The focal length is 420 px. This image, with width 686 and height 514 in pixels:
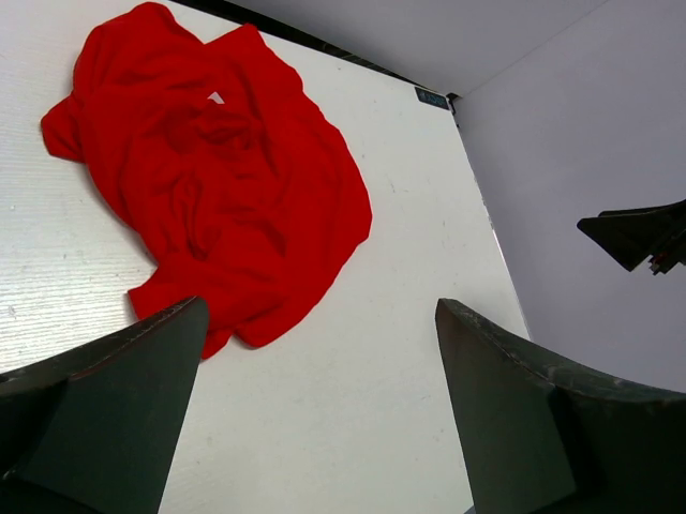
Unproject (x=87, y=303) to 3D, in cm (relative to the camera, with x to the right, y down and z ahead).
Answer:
(-20.7, 3.5, 34.9)

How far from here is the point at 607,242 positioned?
0.47m

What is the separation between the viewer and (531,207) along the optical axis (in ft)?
2.81

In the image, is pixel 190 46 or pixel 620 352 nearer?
pixel 190 46

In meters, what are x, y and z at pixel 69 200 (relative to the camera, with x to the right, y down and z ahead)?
(-0.232, -0.053, 0.364)

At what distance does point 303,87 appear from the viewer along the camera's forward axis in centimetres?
60.8

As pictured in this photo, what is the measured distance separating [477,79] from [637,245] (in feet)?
1.89

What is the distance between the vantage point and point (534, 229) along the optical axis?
0.86m

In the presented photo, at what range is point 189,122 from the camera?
0.43 metres

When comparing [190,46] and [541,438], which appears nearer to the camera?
[541,438]

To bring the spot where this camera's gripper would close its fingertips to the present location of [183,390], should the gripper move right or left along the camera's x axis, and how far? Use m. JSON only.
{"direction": "left", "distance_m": 0.042}

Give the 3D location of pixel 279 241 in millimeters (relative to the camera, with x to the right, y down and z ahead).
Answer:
(-62, -22, 468)

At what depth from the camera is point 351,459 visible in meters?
0.46

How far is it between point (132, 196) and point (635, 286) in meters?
0.81

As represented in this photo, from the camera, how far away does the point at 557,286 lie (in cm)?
83.2

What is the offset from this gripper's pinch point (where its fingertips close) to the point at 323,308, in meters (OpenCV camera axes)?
(-0.009, 0.041, 0.356)

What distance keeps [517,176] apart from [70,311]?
0.83m

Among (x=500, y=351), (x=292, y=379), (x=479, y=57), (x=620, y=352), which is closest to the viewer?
(x=500, y=351)

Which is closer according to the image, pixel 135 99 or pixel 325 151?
pixel 135 99

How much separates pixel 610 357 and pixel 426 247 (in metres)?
0.43

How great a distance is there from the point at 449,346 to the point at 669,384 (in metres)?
0.81

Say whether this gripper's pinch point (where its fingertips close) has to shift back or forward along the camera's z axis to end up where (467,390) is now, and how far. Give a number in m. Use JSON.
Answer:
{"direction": "back", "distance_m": 0.035}

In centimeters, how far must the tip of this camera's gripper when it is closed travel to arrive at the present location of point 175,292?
26.2

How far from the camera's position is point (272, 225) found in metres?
0.46

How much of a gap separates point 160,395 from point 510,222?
0.89m

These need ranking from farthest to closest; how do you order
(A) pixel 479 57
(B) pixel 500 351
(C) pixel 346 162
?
(A) pixel 479 57 → (C) pixel 346 162 → (B) pixel 500 351

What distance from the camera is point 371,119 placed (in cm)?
69.2
